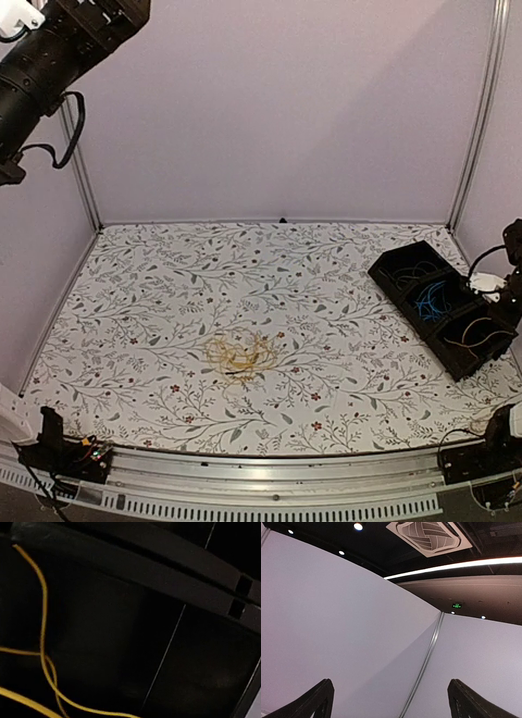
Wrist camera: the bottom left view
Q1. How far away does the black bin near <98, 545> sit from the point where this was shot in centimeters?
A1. 9.0 cm

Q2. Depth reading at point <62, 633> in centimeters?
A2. 17.2 cm

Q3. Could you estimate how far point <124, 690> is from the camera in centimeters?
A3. 19.4 cm

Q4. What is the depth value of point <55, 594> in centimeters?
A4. 16.5 cm

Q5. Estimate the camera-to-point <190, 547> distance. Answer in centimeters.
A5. 10.1 cm

